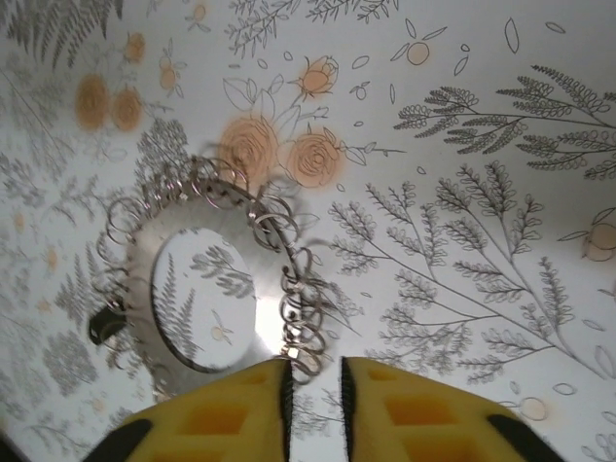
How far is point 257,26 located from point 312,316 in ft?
0.497

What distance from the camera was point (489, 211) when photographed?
14.7cm

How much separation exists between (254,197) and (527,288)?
133 mm

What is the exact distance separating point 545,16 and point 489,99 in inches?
1.29

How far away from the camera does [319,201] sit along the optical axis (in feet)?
0.603

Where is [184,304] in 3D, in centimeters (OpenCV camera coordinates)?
(-7.6, 4.5, 23.4)

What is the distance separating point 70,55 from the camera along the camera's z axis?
0.917 ft

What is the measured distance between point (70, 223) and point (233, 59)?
0.187 meters

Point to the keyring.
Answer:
(263, 260)

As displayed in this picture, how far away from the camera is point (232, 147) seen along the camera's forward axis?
209 mm

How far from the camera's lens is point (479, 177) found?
14.8 cm

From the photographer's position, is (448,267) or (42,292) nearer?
(448,267)

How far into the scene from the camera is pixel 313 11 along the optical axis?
18.0 cm

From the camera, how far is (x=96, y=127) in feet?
0.880

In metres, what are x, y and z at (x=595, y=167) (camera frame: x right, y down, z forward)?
(0.100, -0.022, 0.130)

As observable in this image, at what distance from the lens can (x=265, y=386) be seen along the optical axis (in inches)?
2.91

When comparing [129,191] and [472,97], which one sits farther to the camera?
[129,191]
